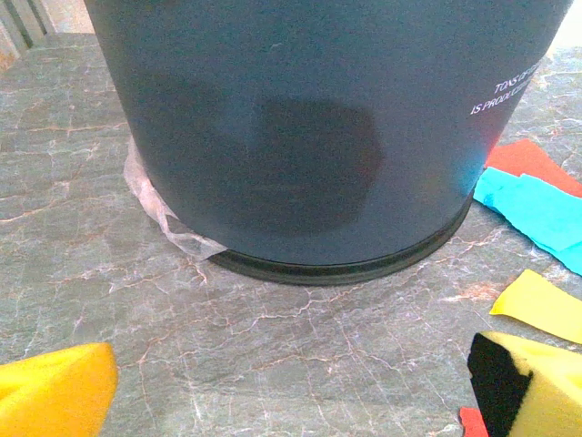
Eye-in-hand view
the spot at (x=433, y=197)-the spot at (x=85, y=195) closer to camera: the spot at (x=433, y=197)
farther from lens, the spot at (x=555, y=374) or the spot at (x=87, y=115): the spot at (x=87, y=115)
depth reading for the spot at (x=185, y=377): 15.9 cm
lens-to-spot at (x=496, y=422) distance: 8.1 cm
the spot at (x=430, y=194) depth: 15.9 cm
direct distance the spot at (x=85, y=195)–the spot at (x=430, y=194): 20.9 cm
